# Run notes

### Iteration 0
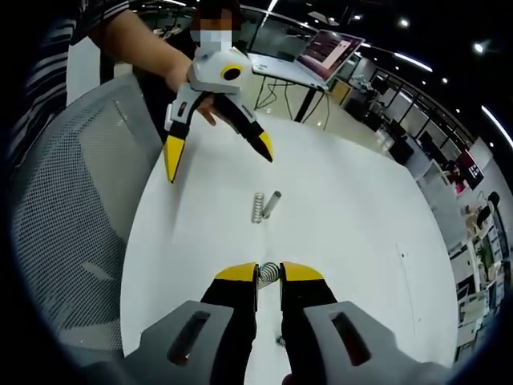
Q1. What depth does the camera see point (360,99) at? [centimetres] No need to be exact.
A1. 382 cm

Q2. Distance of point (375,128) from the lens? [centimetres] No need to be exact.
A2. 391 cm


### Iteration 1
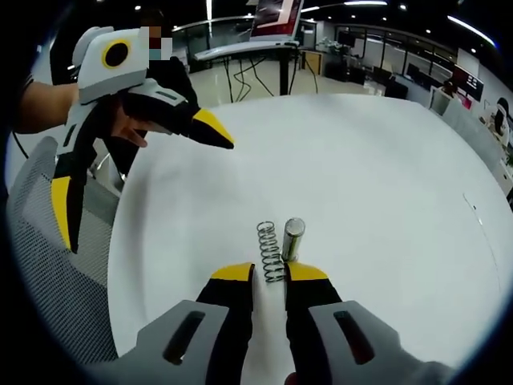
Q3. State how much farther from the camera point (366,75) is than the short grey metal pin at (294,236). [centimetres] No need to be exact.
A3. 313 cm

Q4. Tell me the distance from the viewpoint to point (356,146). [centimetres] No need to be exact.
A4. 24 cm

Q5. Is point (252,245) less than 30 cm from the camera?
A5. Yep

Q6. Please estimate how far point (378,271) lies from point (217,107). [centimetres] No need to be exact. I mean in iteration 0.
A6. 44 cm


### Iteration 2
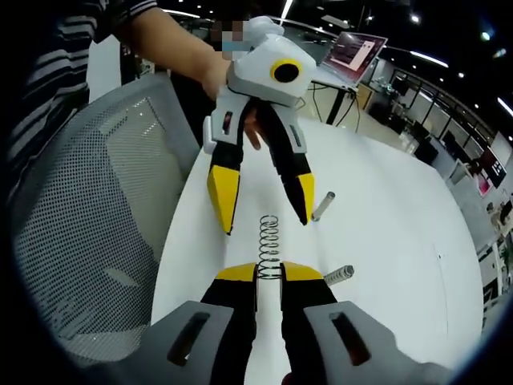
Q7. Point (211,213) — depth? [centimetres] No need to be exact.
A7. 23 cm

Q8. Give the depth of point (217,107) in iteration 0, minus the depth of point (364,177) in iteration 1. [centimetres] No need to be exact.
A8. 5 cm

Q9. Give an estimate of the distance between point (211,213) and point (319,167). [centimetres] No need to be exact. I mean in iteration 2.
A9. 24 cm


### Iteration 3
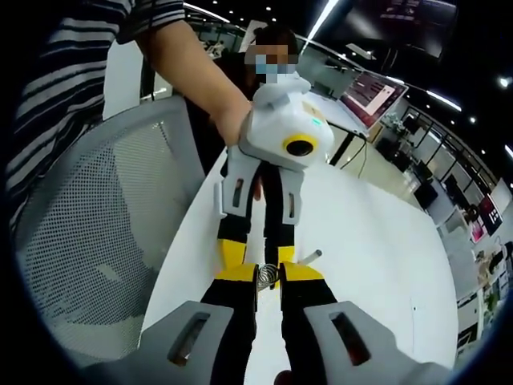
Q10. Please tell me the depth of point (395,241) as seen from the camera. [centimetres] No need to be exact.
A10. 39 cm

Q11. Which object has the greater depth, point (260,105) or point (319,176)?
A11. Point (319,176)

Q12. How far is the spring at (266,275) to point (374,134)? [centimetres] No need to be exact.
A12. 527 cm

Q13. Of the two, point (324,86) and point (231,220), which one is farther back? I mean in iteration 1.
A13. Point (324,86)


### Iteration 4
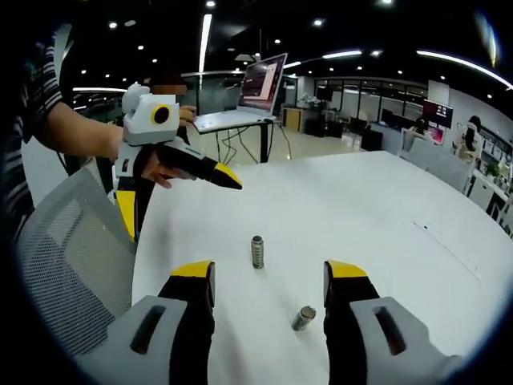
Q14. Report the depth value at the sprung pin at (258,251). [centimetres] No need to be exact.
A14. 21 cm

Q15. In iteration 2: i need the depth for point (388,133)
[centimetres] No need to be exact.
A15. 323 cm

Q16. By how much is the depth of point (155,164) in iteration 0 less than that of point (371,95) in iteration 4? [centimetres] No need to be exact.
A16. 339 cm

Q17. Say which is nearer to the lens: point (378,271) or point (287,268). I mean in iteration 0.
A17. Point (287,268)

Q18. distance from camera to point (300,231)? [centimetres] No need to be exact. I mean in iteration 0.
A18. 28 cm

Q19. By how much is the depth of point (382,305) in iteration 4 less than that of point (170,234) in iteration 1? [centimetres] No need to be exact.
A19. 10 cm

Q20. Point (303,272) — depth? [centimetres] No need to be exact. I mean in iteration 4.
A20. 22 cm

